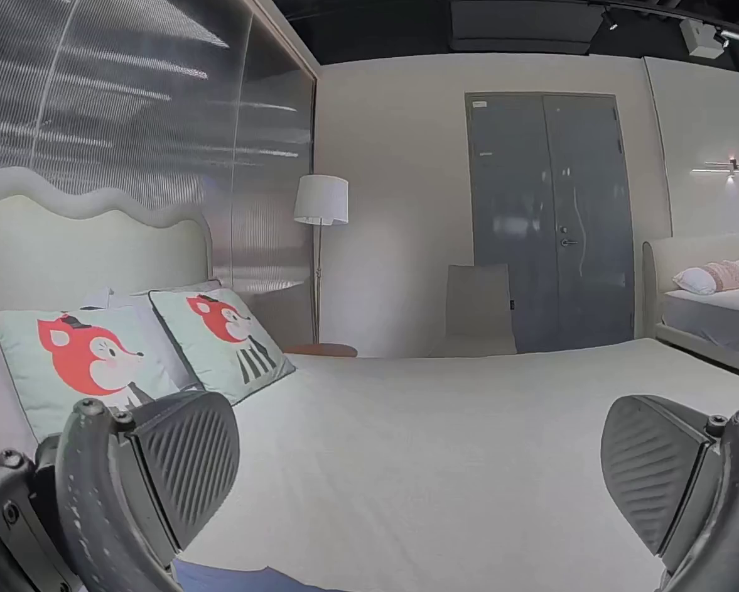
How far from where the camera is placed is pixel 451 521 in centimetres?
48.7

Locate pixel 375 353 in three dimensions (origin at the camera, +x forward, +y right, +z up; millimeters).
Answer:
(3076, 47, -497)

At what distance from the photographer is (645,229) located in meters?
2.47

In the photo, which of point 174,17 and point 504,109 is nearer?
point 174,17

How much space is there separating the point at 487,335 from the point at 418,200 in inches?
55.84

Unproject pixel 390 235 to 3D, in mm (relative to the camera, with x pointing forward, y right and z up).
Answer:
(2962, 176, 506)

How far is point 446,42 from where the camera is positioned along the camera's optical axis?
2.66 m

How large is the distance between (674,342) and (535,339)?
3.887 feet

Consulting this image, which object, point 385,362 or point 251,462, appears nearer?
point 251,462

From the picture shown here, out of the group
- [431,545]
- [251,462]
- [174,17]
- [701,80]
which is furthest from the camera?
[701,80]

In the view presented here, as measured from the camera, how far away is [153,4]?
1032 millimetres

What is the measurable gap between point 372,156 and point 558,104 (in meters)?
1.76

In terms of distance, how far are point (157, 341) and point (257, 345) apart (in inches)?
13.07

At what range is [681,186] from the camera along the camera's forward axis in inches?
90.52

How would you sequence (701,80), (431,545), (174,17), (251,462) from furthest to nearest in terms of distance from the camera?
(701,80) > (174,17) > (251,462) > (431,545)

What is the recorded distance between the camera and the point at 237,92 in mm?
1833

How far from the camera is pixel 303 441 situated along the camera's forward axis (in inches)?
31.25

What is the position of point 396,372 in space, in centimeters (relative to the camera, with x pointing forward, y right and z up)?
(126.8, 9.1, -27.7)

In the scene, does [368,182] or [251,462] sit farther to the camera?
[368,182]

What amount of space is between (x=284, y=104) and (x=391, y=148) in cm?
99.0

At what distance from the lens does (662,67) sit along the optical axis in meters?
2.15

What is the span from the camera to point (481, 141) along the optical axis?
272.5 cm

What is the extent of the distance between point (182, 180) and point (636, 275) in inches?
134.43
